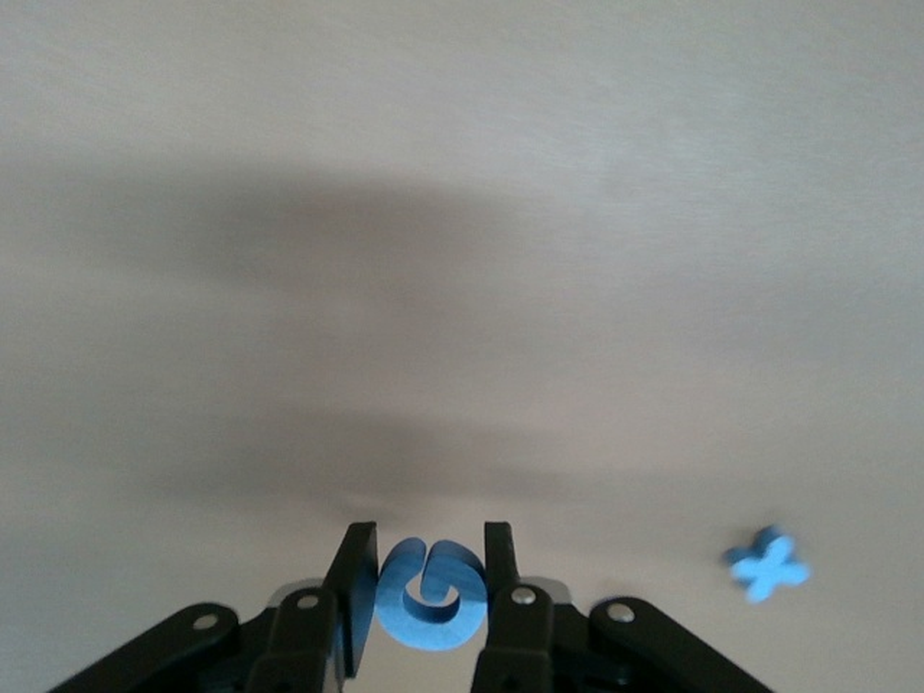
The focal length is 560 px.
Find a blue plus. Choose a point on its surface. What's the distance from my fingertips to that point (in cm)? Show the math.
Where the fingertips would meet: at (428, 552), depth ≈ 16.4 cm
Blue plus: at (765, 566), depth ≈ 22.2 cm
Forward = object depth − fingertip depth = 22.2 − 16.4 = 5.8 cm
Right of the fingertips ≈ 13.1 cm
Down from the fingertips ≈ 2.8 cm
Total distance = √(forward² + right² + down²) = √(5.8² + 13.1² + 2.8²) = 14.6 cm
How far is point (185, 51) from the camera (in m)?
0.176
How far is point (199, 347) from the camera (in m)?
0.202
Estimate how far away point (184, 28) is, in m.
0.174
